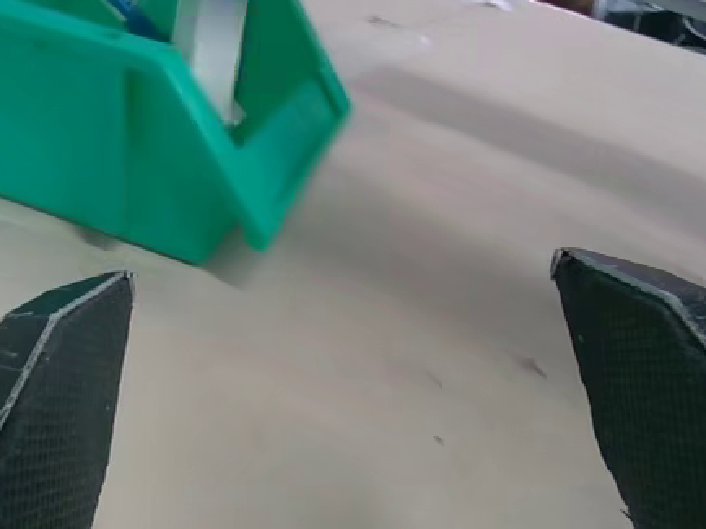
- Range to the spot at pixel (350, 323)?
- That's 21.2 centimeters.
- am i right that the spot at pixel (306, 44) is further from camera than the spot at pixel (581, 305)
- Yes
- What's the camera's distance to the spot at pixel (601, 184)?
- 34.8 centimeters.
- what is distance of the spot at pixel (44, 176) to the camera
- Approximately 21.5 centimeters.
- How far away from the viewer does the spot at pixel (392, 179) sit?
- It's 30.2 centimeters away.
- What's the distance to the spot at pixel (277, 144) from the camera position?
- Close to 23.3 centimeters.
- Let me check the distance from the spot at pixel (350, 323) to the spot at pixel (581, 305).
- Just about 12.1 centimeters.
